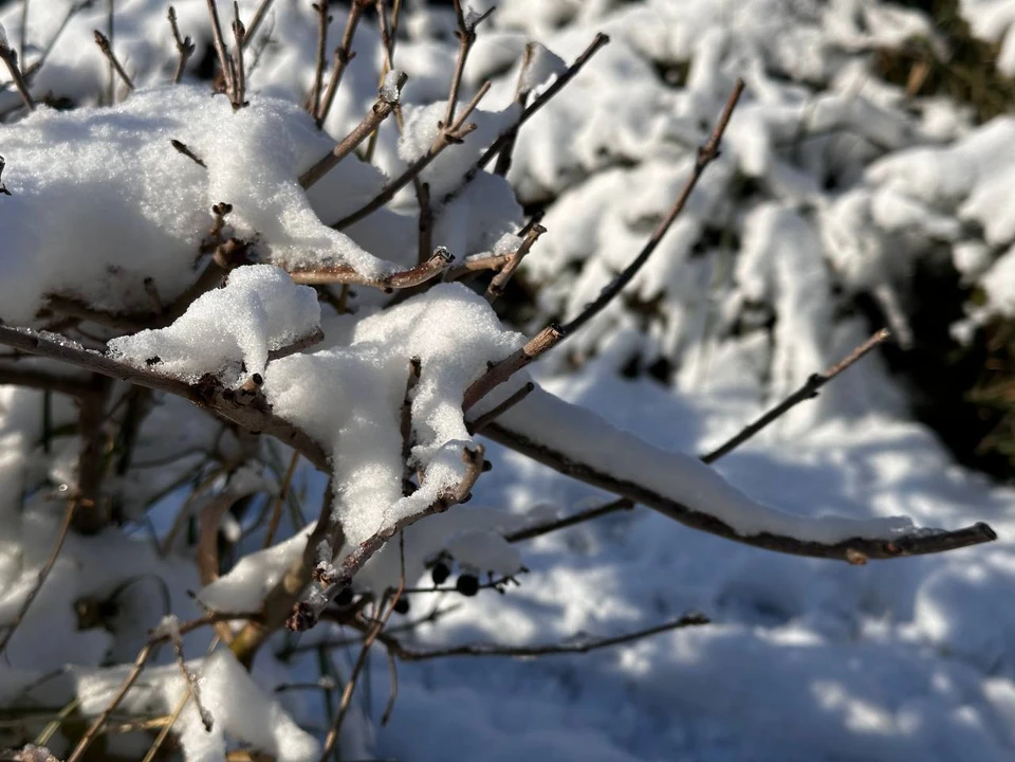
### From this vantage point, how far off is the brown twig at (729,531)? Roughly is fine.
I'd say 48 cm.

### Give an estimate of the overall length of the thin branch fork at (540,649). Roughly is fine.
Looks like 14 cm.

### Can u tell how long the snow mound on branch at (381,398) is
Roughly is fine.
It comes to about 8 cm.

### Can u tell how long the brown twig at (729,531) is
Roughly is fine.
19 cm end to end.

### Which has the lower depth value, the thin branch fork at (540,649) or the snow mound on branch at (381,398)?
The snow mound on branch sits closer.

### The curved branch at (703,495) — real length? Roughly is fine.
Roughly 19 cm at its longest.

